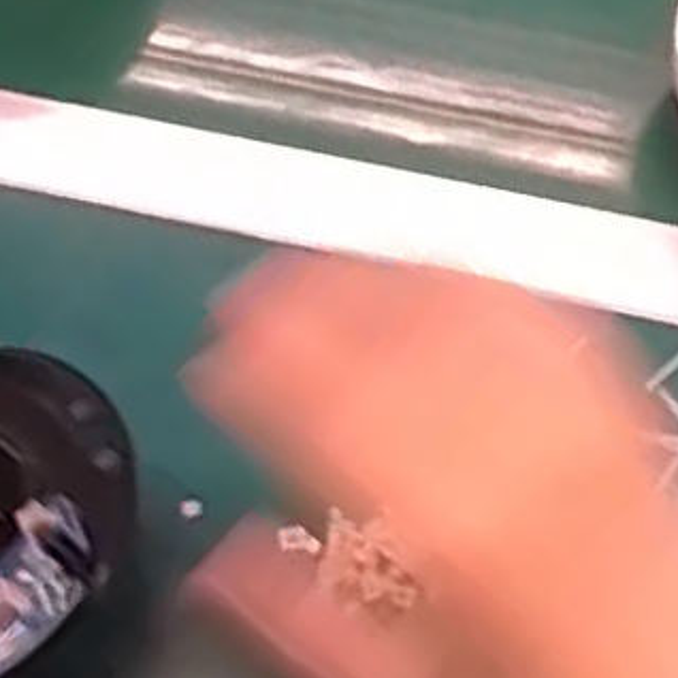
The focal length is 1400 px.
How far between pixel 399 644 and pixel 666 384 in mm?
204

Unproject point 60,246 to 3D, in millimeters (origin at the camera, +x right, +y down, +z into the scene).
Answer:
(-92, -31, 460)

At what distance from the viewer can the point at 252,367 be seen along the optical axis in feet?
0.95

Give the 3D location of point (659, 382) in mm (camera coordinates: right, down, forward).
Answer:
(104, 14, 453)

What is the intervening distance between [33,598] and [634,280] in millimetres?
237

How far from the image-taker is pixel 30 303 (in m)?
0.45

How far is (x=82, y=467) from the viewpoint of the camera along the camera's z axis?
1.199ft

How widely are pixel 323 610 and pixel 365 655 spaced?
0.01m

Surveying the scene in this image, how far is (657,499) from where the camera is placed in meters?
0.27

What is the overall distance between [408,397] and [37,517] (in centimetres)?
11.5

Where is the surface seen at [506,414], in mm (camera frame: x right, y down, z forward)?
(33, 15, 273)

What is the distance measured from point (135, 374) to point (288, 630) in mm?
177

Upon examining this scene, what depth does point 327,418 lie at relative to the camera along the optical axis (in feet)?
0.91

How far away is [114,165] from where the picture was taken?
517 mm

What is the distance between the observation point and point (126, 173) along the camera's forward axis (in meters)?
0.52

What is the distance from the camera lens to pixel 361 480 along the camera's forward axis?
272 millimetres

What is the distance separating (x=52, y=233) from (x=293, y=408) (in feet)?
0.68

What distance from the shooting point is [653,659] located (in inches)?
10.28
